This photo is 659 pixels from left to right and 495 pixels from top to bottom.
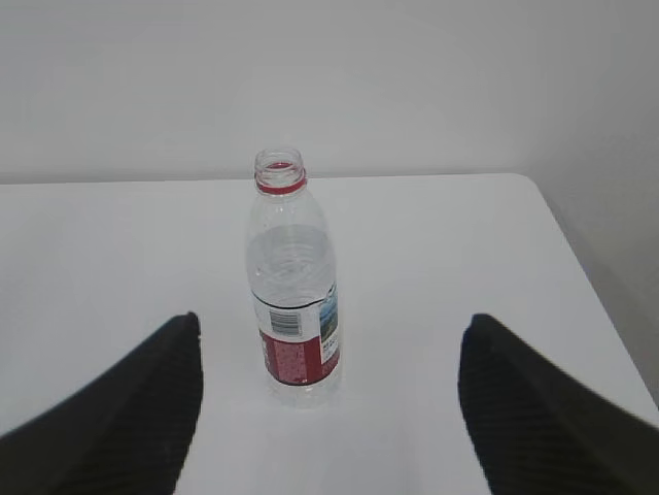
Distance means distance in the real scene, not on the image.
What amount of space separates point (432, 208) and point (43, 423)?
598mm

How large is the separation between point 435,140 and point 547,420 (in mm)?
633

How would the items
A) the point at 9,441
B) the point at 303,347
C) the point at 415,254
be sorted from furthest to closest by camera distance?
1. the point at 415,254
2. the point at 303,347
3. the point at 9,441

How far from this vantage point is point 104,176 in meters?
0.727

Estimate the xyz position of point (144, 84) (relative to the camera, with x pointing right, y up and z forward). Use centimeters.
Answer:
(-23.4, 18.1, 63.6)

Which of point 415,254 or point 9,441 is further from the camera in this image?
point 415,254

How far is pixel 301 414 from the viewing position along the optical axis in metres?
0.422

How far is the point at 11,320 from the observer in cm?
51.1

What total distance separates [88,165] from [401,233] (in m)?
0.449

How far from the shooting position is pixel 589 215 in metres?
0.760

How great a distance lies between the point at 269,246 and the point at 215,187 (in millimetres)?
392

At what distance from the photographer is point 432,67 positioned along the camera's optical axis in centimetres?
62.0

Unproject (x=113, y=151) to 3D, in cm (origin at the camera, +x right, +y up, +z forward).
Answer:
(-30.0, 10.7, 70.0)

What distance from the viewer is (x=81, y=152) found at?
701mm

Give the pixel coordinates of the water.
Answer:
[291, 283]

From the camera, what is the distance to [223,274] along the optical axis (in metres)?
0.557

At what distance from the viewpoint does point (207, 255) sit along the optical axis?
584 mm

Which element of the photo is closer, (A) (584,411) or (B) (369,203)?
(A) (584,411)
